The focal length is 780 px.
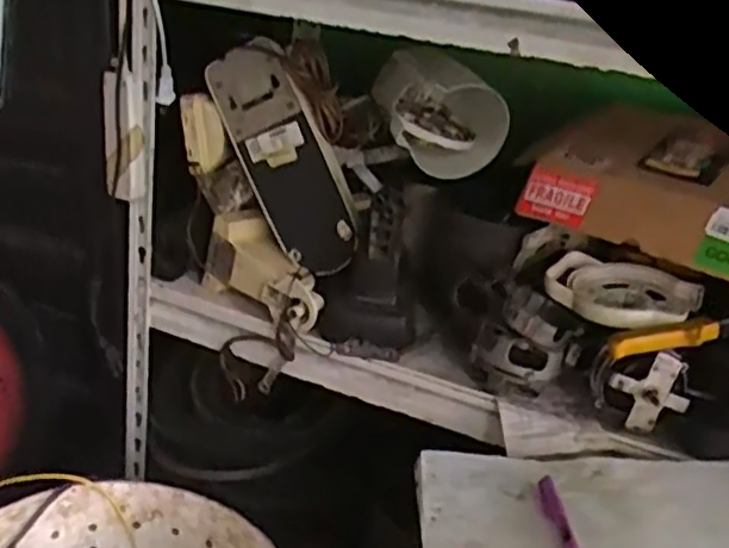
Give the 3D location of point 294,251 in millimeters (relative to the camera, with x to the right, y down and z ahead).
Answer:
(-80, -25, 888)

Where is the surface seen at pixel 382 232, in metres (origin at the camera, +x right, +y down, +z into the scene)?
(0.019, -0.043, 0.817)

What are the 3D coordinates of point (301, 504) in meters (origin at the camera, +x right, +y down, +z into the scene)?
(-0.079, 0.293, 0.987)

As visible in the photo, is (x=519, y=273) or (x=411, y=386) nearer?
(x=411, y=386)

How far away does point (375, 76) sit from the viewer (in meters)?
0.94

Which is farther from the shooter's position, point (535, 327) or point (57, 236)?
point (57, 236)

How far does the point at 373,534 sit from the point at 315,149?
1.618 ft

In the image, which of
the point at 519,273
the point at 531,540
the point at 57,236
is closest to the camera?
the point at 531,540

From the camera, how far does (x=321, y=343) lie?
0.85 meters

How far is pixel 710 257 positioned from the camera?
2.383 ft

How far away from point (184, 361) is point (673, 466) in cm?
59.5

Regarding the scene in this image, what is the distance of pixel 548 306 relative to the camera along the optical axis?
817mm

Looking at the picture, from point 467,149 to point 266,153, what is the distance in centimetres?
25.1

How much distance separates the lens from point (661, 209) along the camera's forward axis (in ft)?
2.53

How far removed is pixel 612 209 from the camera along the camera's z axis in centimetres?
78.7

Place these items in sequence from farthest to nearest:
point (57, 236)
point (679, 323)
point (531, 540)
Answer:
point (57, 236), point (679, 323), point (531, 540)

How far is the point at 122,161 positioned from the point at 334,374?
33.1cm

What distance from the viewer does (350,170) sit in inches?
42.19

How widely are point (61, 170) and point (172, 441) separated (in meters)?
0.39

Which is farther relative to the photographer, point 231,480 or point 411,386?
point 231,480

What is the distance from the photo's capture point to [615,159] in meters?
0.84

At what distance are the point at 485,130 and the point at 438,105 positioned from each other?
0.09 meters

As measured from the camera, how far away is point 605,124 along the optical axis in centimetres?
94.8
